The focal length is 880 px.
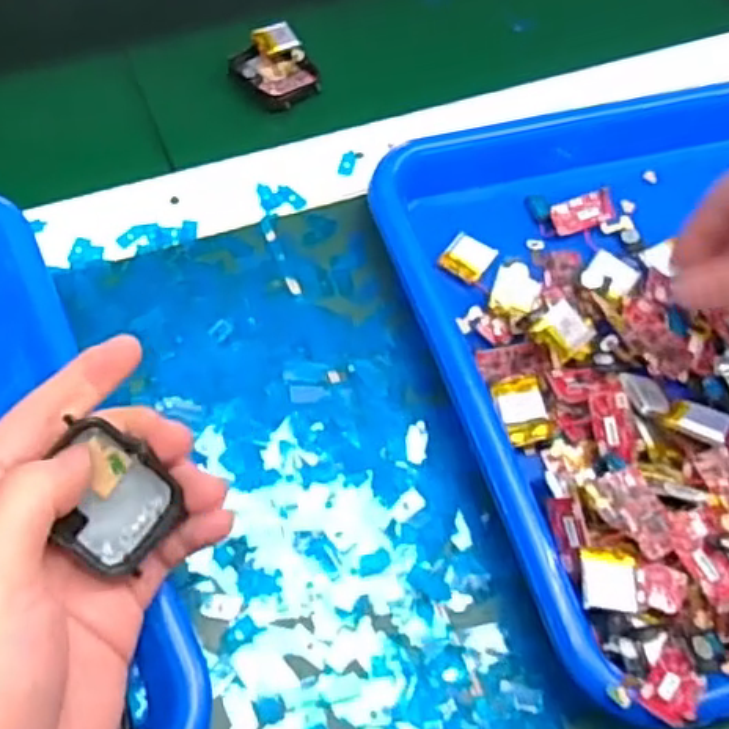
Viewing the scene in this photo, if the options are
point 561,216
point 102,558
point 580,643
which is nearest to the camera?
point 102,558

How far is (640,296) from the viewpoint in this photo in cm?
40.3

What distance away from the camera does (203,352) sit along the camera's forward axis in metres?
0.379

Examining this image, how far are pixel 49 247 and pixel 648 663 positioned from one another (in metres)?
0.288

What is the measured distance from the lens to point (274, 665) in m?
0.333

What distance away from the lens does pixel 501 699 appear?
1.133ft

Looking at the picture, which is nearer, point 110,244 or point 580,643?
point 580,643

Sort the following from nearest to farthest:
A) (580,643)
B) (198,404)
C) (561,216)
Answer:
(580,643) → (198,404) → (561,216)

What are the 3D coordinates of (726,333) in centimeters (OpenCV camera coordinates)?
(15.0, -1.6, 40.9)

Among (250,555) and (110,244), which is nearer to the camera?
(250,555)

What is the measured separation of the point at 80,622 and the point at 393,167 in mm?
235

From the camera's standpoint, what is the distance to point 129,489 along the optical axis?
0.928 ft

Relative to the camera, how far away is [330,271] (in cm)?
41.0

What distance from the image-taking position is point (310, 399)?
1.249ft

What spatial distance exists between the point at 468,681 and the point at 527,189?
225 millimetres

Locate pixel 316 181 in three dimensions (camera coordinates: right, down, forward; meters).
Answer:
(-0.025, -0.092, 0.431)

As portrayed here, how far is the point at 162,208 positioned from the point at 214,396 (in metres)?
0.101

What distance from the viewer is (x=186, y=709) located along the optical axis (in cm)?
29.8

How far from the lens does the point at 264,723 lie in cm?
32.5

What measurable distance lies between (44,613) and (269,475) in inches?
5.44

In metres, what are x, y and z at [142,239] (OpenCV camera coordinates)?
(-0.105, -0.059, 0.398)

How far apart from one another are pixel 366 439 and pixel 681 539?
4.64 inches

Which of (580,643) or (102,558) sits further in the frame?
(580,643)
